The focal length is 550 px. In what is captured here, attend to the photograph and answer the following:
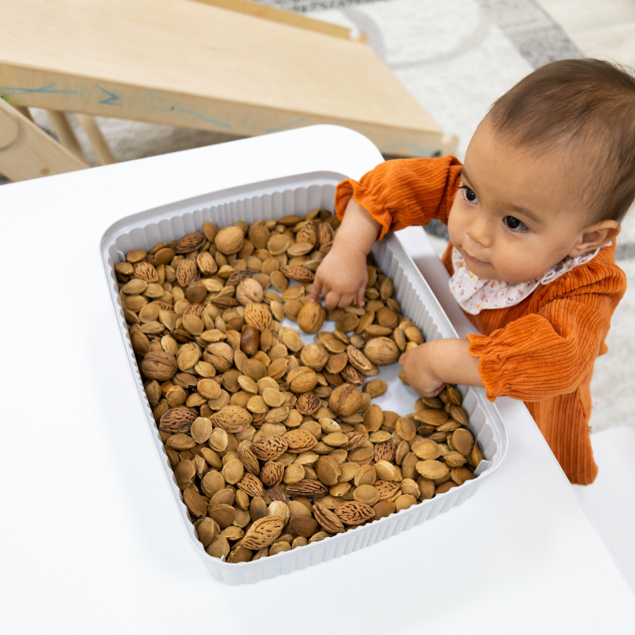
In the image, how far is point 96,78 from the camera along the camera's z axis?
1055 millimetres

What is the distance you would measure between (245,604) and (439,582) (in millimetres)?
189

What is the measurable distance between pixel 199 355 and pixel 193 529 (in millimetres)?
252

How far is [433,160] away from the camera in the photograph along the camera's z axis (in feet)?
2.51

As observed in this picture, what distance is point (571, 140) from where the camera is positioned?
1.67 feet

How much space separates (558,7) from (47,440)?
2.33 meters

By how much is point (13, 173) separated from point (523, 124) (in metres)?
1.03

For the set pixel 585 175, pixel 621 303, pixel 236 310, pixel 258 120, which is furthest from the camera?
pixel 621 303

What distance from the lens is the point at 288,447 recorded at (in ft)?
2.06

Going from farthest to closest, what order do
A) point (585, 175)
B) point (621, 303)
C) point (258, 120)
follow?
point (621, 303)
point (258, 120)
point (585, 175)

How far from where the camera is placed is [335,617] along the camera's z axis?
1.69 ft

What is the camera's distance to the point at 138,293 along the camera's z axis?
0.72 m

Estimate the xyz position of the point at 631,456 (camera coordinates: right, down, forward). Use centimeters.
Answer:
(48, 21, 84)

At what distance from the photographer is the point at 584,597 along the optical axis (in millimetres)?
543

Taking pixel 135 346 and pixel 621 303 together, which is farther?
pixel 621 303

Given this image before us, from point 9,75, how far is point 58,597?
937 millimetres

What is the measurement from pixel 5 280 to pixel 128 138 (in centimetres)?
113

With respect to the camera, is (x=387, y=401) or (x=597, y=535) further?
(x=387, y=401)

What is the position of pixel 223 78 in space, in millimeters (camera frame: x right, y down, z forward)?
(-205, -518, 1189)

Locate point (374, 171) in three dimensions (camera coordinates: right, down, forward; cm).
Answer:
(8, -20, 75)

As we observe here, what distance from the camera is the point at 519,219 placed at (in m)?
0.57

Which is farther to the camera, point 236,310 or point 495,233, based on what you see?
point 236,310

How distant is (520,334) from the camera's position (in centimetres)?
60
